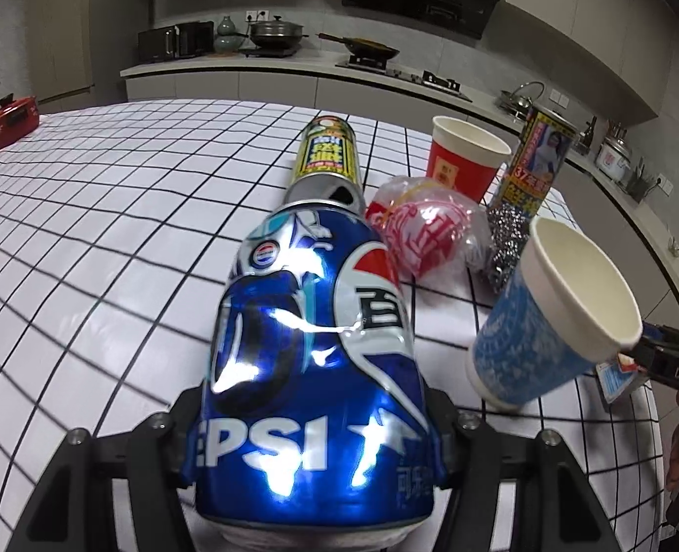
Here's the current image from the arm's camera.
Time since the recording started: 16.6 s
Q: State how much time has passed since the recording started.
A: 16.6 s
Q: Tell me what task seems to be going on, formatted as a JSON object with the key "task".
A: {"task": "gripping a drink can over a table of cups and cans"}
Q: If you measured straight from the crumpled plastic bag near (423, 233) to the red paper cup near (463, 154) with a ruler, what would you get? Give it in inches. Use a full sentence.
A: The straight-line distance between the crumpled plastic bag near (423, 233) and the red paper cup near (463, 154) is 3.8 inches.
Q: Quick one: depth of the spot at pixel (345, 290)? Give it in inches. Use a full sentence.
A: Judging by eye, the spot at pixel (345, 290) is 3.3 inches from the camera.
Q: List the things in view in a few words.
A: Cans, paper cups, steel wool, plastic-wrapped item, gripper, table, pots
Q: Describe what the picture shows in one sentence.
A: A black gripper holds a blue Pepsi can above a white table with a black grid pattern, with cups, other cans and a kitchen counter beyond.
